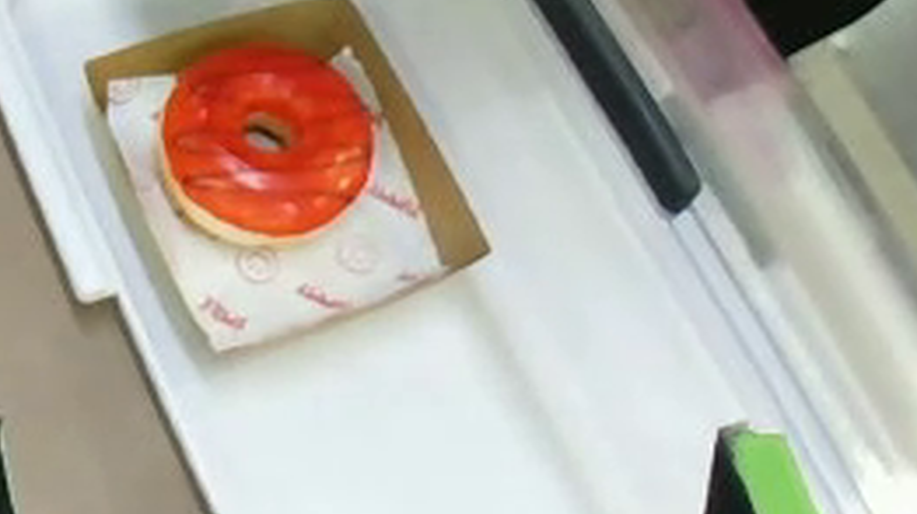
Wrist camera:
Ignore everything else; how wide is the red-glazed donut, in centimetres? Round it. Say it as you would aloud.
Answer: Nine centimetres
